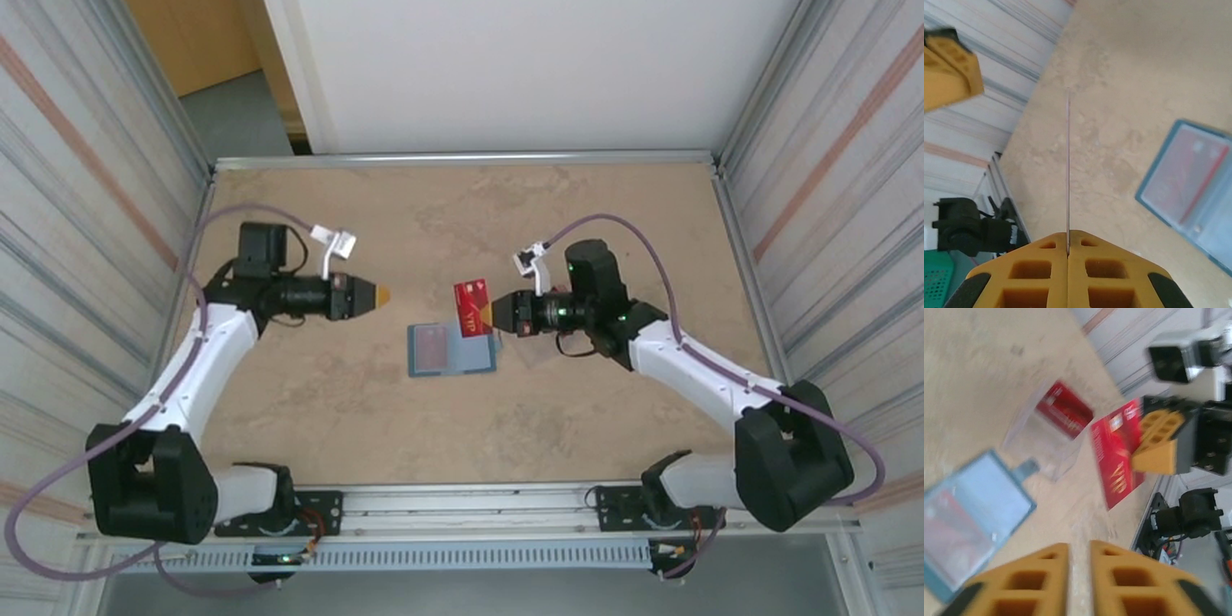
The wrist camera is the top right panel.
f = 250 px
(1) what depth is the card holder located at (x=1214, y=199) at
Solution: roughly 9.1 inches
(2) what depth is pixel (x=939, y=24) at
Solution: roughly 21.8 inches
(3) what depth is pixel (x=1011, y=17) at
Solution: roughly 24.2 inches
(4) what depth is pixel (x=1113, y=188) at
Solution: roughly 13.3 inches
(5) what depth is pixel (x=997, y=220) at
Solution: roughly 18.8 inches
